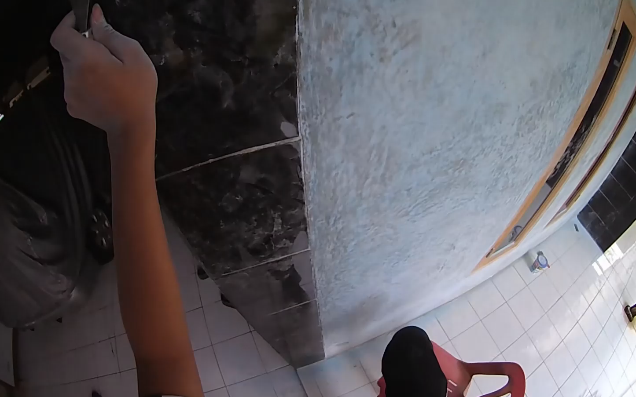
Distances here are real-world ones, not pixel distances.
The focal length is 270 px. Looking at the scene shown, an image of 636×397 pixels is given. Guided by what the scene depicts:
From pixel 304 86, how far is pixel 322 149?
0.098 meters

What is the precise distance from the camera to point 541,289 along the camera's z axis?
158.8 cm

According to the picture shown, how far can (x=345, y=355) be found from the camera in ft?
4.994

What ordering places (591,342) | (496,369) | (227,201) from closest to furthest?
(227,201)
(496,369)
(591,342)

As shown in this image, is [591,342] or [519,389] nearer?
[519,389]

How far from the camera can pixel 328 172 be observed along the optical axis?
0.395 metres

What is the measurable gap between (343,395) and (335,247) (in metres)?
1.281

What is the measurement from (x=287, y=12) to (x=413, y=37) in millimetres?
157

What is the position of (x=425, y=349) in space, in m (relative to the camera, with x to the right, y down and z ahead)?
(0.284, 0.412, 0.612)

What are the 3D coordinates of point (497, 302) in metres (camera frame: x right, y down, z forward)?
(1.338, 0.768, 1.598)

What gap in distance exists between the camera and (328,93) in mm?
304

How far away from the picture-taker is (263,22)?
21.7 centimetres

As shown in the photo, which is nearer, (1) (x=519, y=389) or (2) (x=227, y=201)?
(2) (x=227, y=201)

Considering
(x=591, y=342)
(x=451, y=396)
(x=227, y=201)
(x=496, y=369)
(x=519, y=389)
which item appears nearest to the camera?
(x=227, y=201)

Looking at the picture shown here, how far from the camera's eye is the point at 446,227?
27.21 inches

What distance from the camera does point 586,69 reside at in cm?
38.2

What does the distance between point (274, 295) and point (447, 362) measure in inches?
37.21

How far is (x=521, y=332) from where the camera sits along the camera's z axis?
1.404 metres

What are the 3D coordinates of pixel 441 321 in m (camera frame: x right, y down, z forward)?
(0.814, 0.824, 1.543)

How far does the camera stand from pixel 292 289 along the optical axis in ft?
1.991

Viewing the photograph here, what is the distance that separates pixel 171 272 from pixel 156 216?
65 millimetres

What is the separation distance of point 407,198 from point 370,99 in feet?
0.843
